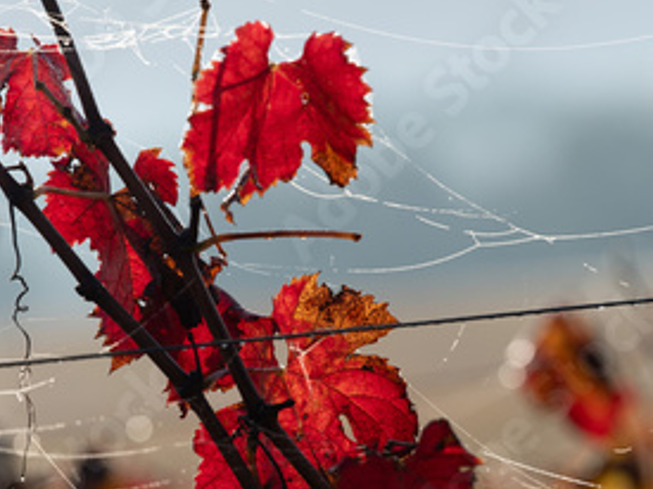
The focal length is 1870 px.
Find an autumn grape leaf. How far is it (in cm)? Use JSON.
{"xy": [276, 115], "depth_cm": 92.3}
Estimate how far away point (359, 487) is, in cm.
85.1
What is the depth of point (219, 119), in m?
0.895
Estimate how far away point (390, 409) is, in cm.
93.6
